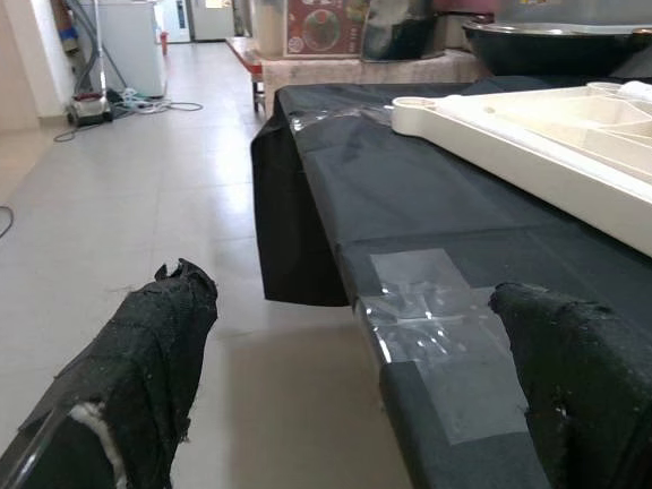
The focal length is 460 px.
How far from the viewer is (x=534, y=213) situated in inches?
14.37

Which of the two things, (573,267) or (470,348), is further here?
(573,267)

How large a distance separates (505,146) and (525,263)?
155 mm

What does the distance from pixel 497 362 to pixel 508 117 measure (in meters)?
0.413

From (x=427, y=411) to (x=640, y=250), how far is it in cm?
21.6

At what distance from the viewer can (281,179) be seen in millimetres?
876

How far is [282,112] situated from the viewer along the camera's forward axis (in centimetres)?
72.0

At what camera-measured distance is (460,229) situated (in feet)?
1.119

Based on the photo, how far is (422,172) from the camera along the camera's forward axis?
436mm

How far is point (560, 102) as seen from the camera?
1.890ft

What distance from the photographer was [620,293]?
0.274 metres

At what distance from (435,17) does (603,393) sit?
118.3cm

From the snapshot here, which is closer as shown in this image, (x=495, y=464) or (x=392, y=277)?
(x=495, y=464)

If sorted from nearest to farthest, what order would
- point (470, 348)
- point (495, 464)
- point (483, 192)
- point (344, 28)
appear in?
1. point (495, 464)
2. point (470, 348)
3. point (483, 192)
4. point (344, 28)

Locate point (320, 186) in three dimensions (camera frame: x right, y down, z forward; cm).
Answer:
(-0.4, -5.3, 42.1)

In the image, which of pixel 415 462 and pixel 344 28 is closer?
pixel 415 462

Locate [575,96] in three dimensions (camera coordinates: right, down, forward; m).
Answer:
(0.323, -0.191, 0.589)

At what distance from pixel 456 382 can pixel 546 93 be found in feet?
1.634

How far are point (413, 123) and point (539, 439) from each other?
47.7 centimetres

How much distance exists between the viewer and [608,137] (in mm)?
454

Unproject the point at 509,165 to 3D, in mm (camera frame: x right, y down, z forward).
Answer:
(166, -71, 413)

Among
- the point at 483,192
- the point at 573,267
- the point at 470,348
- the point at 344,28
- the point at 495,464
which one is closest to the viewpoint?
the point at 495,464

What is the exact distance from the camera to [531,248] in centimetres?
31.7
